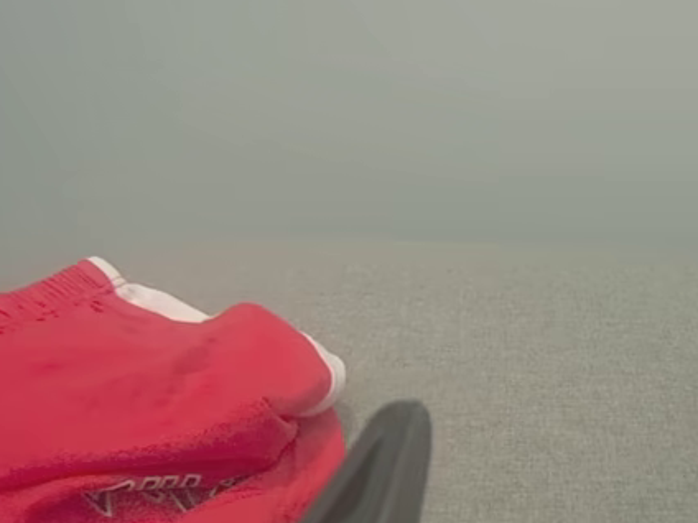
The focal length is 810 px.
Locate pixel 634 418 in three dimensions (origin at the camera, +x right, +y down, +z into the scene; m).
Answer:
(0.105, 0.061, 0.294)

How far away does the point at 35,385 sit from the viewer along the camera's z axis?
266 millimetres

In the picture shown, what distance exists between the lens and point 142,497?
25.0 centimetres

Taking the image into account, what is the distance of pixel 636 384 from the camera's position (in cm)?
31.6

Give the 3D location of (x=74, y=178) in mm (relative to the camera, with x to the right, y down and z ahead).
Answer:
(-253, -76, 898)

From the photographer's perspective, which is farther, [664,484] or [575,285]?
[575,285]

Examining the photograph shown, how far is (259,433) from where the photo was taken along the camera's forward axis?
26.0 cm

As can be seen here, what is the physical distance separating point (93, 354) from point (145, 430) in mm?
44

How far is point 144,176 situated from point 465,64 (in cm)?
33.2

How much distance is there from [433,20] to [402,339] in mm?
450

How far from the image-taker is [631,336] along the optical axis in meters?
0.352

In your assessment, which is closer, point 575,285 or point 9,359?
point 9,359

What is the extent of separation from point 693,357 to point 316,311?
6.97 inches

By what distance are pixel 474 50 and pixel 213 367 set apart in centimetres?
53.7

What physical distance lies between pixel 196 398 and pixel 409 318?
5.72 inches

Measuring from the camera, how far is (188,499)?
25.4 centimetres

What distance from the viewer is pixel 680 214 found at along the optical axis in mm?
759

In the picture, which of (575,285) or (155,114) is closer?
(575,285)

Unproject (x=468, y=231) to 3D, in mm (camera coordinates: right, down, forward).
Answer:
(114, -28, 809)

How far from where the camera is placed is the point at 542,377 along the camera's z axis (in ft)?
1.073

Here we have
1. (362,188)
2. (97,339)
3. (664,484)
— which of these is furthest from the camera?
(362,188)

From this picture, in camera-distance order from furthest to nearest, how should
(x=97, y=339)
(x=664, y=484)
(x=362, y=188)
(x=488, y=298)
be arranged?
1. (x=362, y=188)
2. (x=488, y=298)
3. (x=97, y=339)
4. (x=664, y=484)

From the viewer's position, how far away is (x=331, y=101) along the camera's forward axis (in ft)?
2.624
